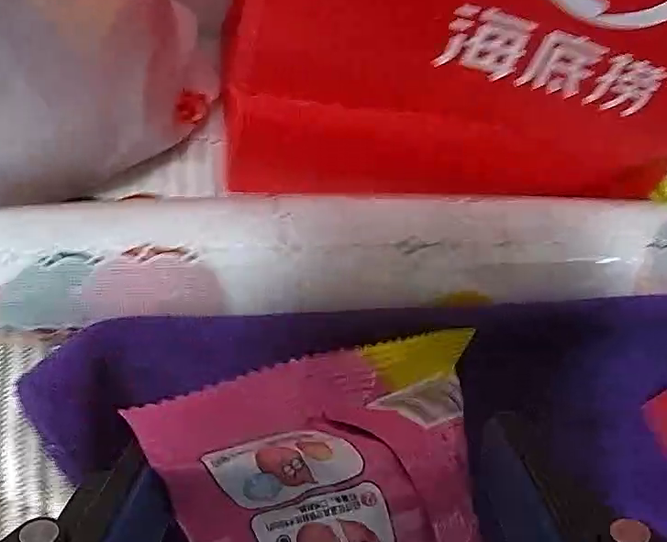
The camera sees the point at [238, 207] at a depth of 171 mm.
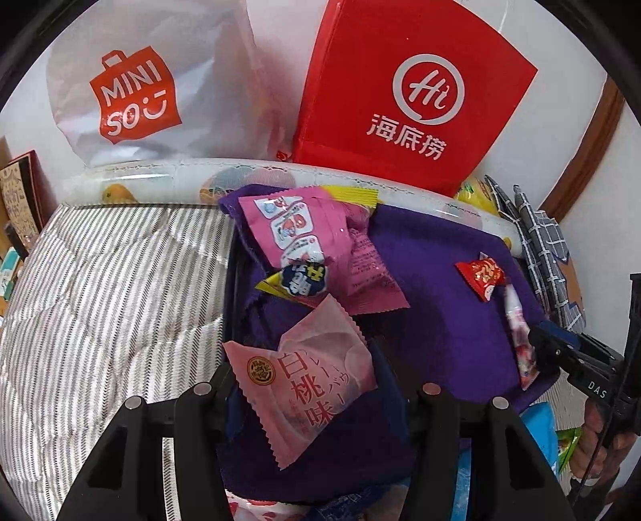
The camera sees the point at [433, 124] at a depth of 208 mm.
